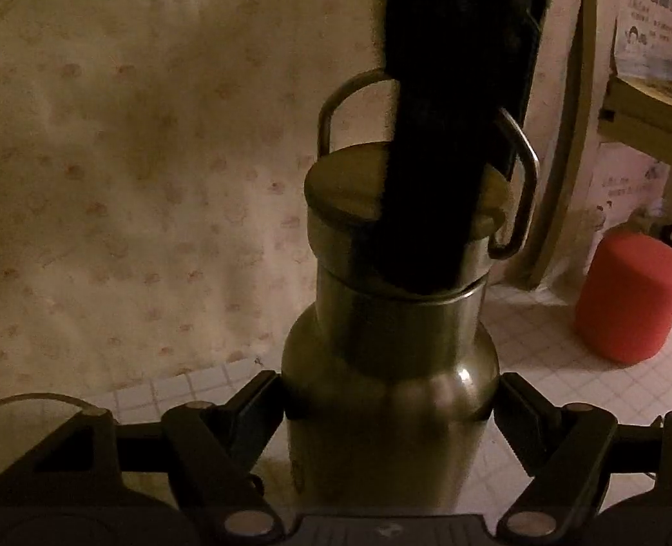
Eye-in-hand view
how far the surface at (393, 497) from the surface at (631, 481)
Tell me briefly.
~8 in
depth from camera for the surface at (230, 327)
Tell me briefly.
About 10 in from the camera.
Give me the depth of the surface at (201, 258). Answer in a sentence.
The depth is 8 in.
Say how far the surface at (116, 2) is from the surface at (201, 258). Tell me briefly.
roughly 5 in
